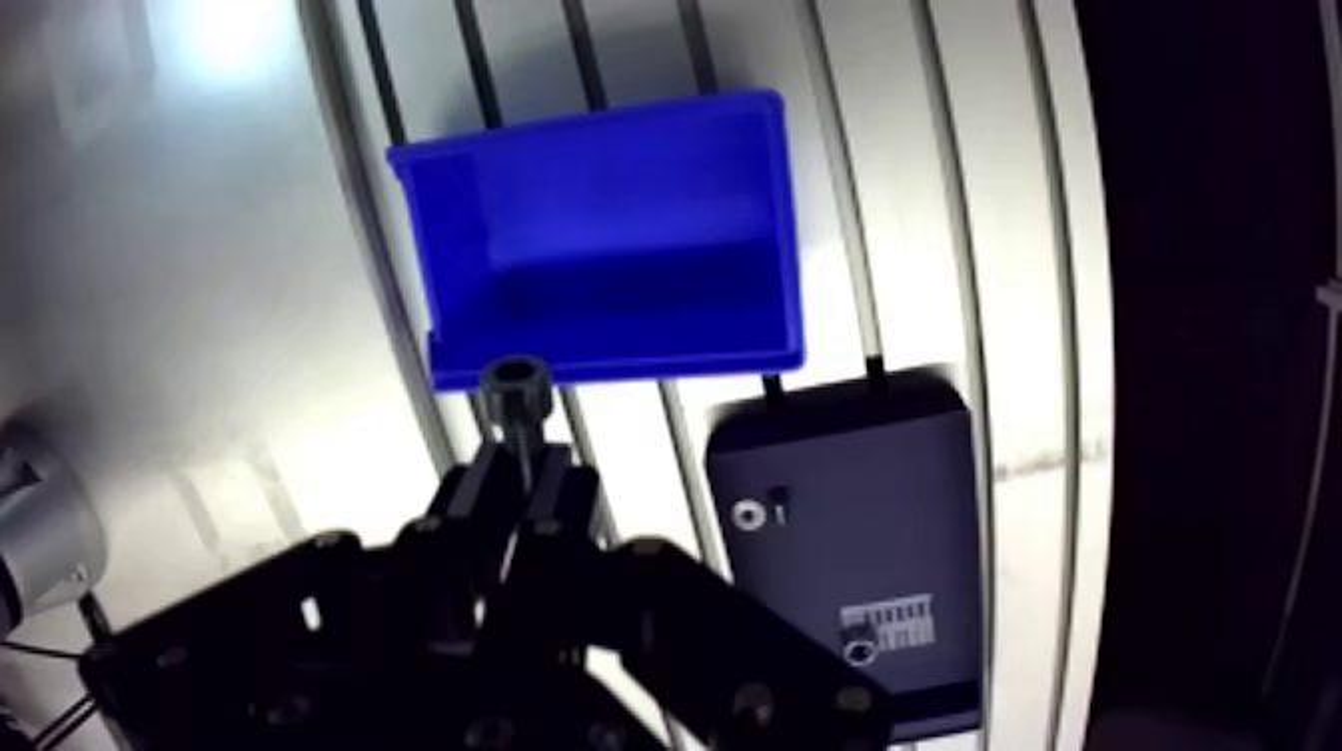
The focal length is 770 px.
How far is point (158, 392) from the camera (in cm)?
40.6
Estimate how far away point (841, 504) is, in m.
0.374
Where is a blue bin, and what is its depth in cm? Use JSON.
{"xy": [604, 220], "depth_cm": 34.1}
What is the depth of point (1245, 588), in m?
1.355
